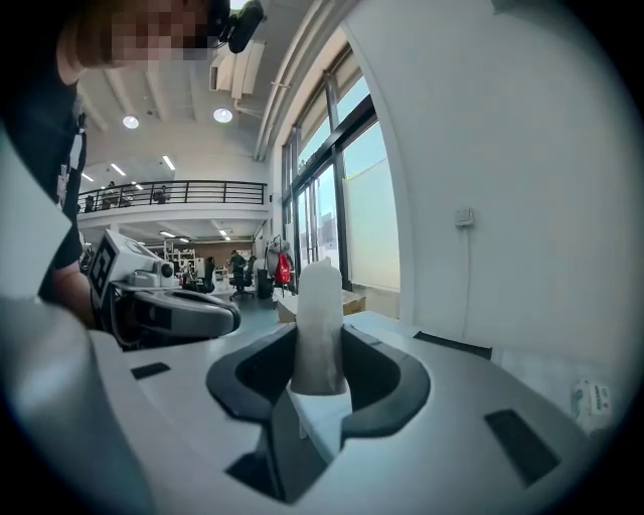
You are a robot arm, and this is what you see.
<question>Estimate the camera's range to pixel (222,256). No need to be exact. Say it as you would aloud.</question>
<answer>five hundred three centimetres</answer>
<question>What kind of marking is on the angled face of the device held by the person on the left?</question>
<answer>A black and white square pattern</answer>
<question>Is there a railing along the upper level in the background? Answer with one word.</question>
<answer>Yes</answer>
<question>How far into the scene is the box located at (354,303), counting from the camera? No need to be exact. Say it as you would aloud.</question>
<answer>one hundred twenty-six centimetres</answer>
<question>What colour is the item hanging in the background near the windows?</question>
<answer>Red</answer>
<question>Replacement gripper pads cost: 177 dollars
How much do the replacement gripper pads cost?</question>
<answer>177 dollars</answer>
